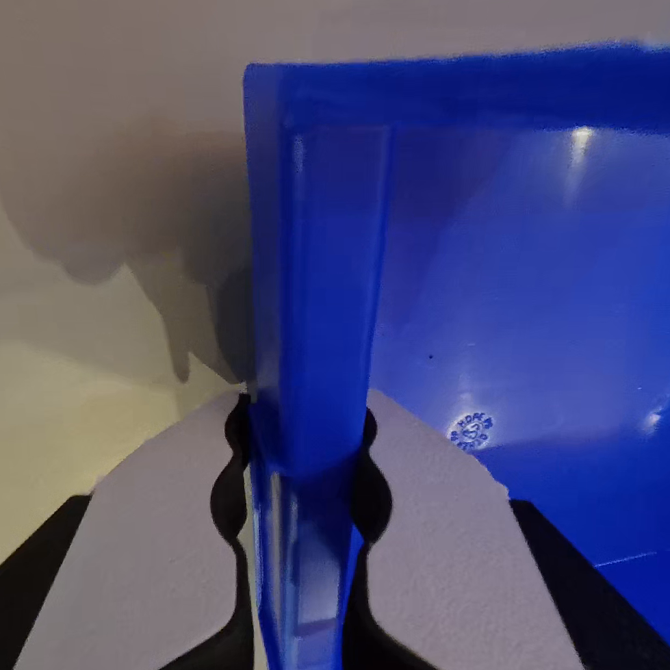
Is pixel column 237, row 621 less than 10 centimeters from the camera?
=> yes
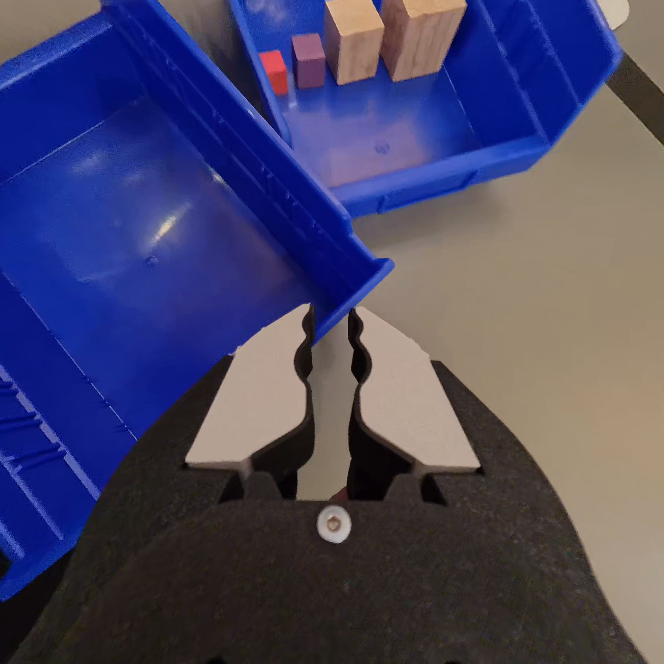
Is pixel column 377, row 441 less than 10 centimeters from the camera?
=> yes
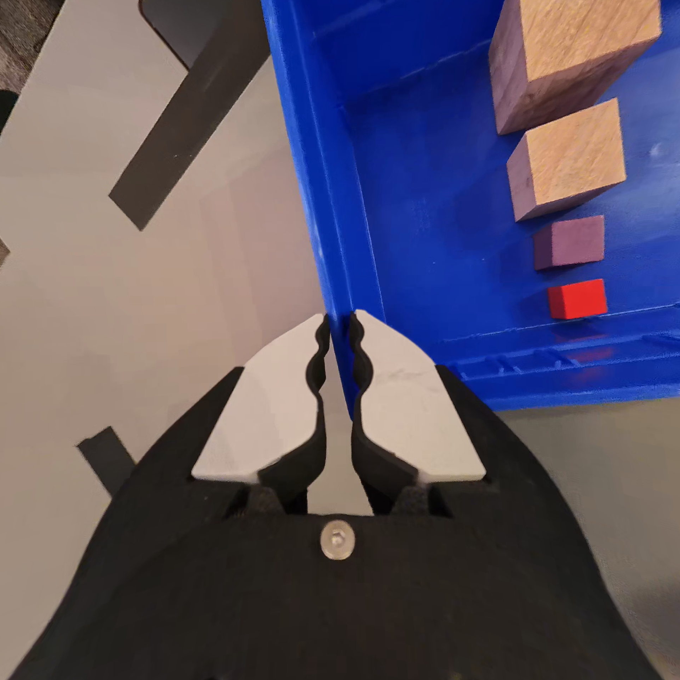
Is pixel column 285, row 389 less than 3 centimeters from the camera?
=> no
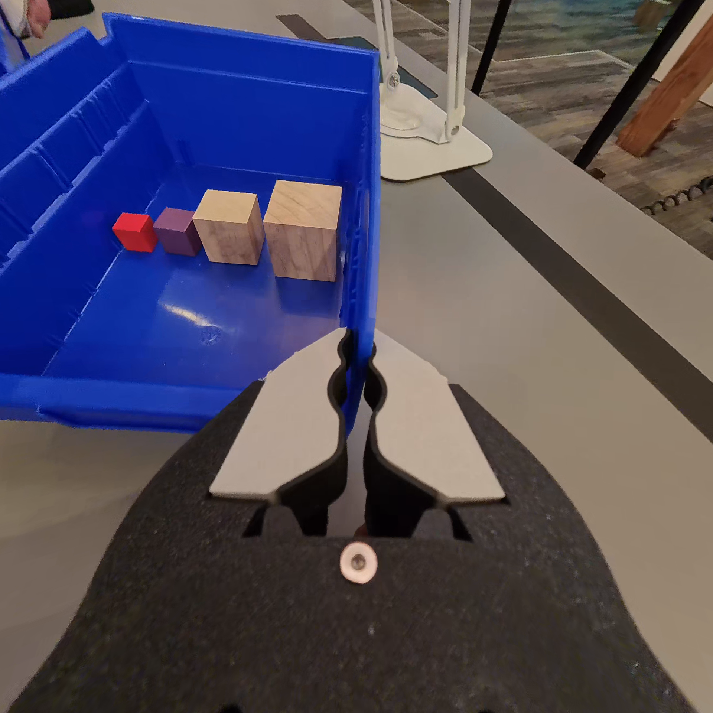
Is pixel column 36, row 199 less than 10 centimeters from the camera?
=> no
